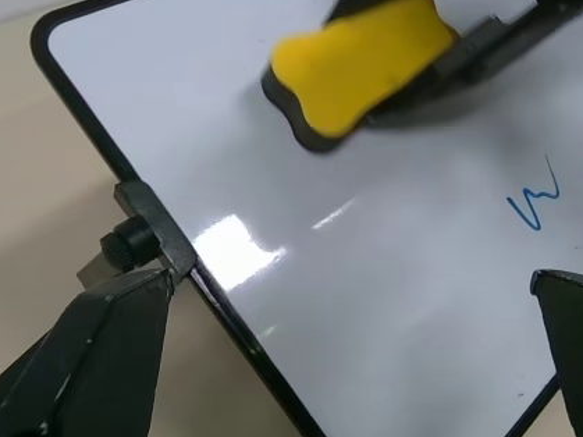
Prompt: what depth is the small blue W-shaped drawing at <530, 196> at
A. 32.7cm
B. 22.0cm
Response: B. 22.0cm

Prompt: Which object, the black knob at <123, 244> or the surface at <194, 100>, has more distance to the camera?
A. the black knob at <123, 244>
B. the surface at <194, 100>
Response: B. the surface at <194, 100>

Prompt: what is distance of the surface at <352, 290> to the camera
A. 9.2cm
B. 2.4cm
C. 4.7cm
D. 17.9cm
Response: D. 17.9cm

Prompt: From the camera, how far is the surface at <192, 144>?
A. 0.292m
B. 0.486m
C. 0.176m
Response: C. 0.176m

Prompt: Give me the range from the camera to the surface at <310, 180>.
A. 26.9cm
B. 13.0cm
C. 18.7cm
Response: C. 18.7cm

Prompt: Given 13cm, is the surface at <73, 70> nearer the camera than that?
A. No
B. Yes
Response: A. No

